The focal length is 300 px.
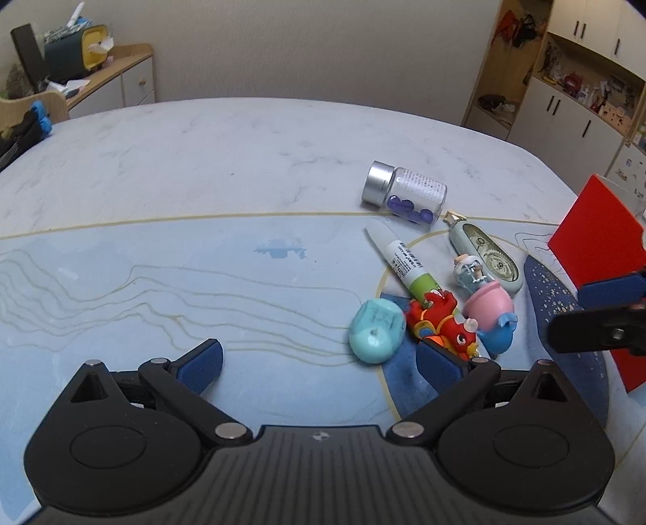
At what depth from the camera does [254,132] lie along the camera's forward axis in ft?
1.103

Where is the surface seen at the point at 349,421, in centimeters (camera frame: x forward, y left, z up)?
(14.1, -1.5, -7.8)

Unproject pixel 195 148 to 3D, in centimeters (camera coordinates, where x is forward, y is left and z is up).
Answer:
(29.7, 13.8, 13.5)

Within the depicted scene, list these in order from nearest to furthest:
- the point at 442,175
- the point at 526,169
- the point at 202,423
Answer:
the point at 202,423, the point at 442,175, the point at 526,169

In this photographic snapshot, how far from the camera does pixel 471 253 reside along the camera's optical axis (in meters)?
0.225

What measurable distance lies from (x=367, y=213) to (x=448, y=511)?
24.1 cm

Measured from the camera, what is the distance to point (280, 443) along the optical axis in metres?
0.057

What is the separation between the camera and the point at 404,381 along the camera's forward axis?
0.160 meters

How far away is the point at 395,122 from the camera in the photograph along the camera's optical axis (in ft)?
1.427

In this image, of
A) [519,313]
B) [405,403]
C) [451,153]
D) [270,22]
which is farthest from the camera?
[270,22]

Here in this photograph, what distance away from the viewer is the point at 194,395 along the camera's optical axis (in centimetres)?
7.5

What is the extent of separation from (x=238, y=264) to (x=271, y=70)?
0.987 meters

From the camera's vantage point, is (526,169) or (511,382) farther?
(526,169)

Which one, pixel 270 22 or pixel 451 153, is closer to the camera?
pixel 451 153

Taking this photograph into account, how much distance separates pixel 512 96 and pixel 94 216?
123.57 inches

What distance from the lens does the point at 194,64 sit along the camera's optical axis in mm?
804

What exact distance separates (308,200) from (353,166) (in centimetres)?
8.7

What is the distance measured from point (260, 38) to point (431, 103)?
734 millimetres

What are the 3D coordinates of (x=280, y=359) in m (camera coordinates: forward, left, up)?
(0.160, 0.021, -0.049)

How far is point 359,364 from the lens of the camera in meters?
0.164

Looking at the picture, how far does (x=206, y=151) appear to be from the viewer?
295 mm

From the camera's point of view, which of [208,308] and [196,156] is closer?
[208,308]

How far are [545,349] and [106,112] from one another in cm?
65.6
